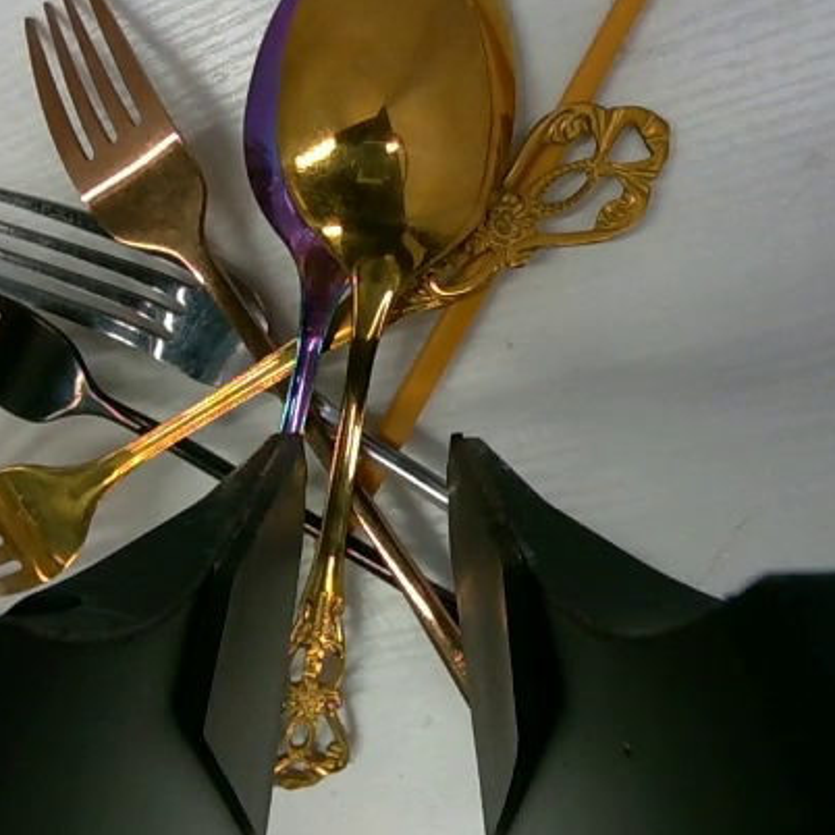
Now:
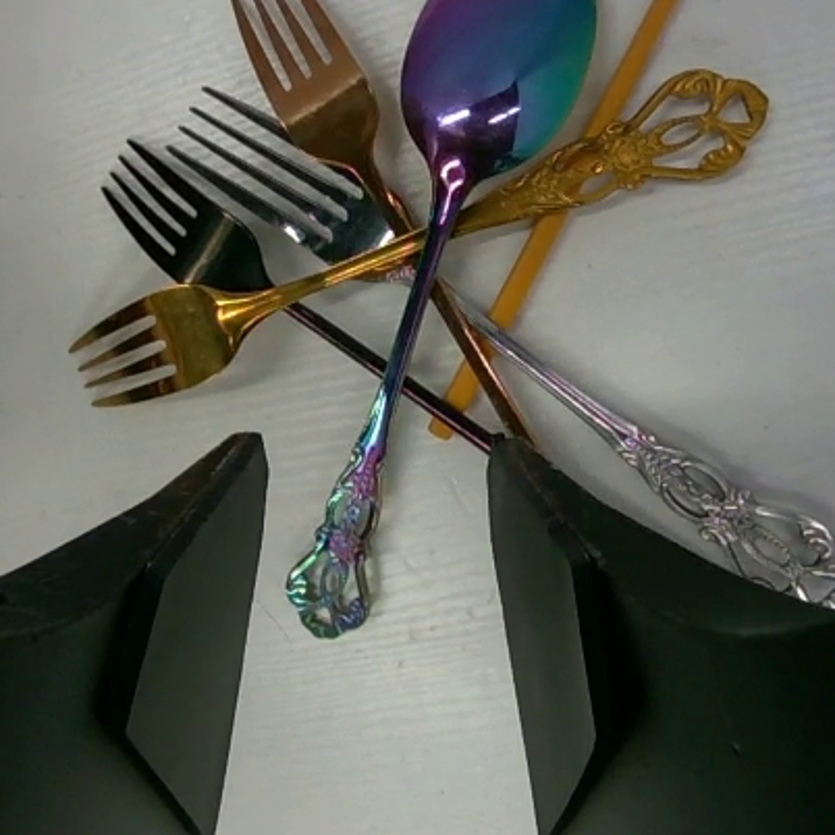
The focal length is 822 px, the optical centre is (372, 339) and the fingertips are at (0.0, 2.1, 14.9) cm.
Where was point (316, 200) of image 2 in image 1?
[142, 293]
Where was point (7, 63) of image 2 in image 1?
out of view
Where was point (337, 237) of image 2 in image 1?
[178, 334]
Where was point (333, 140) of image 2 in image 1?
[150, 221]
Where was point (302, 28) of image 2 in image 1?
[105, 71]
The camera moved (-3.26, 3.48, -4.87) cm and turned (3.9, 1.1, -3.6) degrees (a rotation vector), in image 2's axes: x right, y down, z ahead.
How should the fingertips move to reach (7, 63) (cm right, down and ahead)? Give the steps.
In image 1: out of view, so can't triangulate
Depth ~ 23.8 cm
Right of the camera ~ -10.7 cm
Down from the camera ~ -8.1 cm
From the fingertips = (right, down, depth) - fingertips = (-10.7, -8.1, 23.8) - (0.0, 2.1, 14.9) = (-10.7, -10.2, 8.9) cm
Between the fingers? no
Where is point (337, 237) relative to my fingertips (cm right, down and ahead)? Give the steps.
In image 1: (178, 334)
Lens distortion: small
With the camera's turn undone = (178, 334) rotated by (-3.9, -1.1, 3.6) degrees = (160, 377)
Disparity in x = 160 - 337 = -177 px
Pixels from centre = 160 - 372 = -212 px
Depth = (focal length * move right - pixels from centre * move ahead) / disparity = (822 * (-3.26) - (-212) * (-4.87)) / (-177) = (-2679.72 - 1032.44) / (-177) = -3712.16 / (-177) = 21.0 cm
Right of the camera = (x - centre x) * depth / focal length = (337 - 372) * 21.0 / 822 = -0.9 cm
Down from the camera = (y - centre y) * depth / focal length = (237 - 339) * 21.0 / 822 = -2.6 cm
From the fingertips = (right, down, depth) - fingertips = (-0.9, -2.6, 21.0) - (0.0, 2.1, 14.9) = (-0.9, -4.7, 6.1) cm
Between the fingers? no
